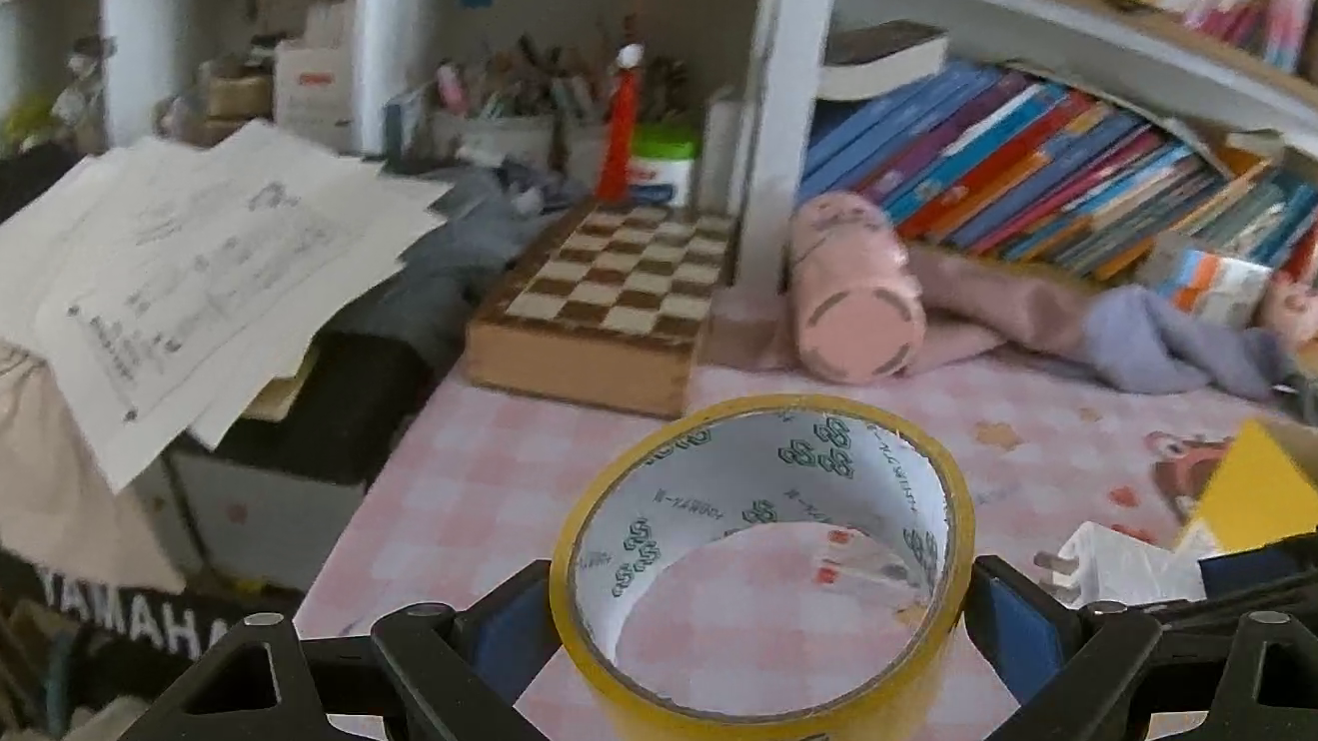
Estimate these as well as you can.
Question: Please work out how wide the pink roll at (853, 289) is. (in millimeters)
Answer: Somewhere near 89 millimeters.

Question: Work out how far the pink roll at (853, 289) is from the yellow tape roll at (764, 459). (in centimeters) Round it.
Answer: Best guess: 34 centimeters.

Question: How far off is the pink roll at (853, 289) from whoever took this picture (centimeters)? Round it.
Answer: Roughly 50 centimeters from the viewpoint.

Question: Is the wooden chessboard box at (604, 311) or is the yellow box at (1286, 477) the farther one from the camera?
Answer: The wooden chessboard box is farther.

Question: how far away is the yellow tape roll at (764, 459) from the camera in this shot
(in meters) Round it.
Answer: Looks like 0.17 meters.

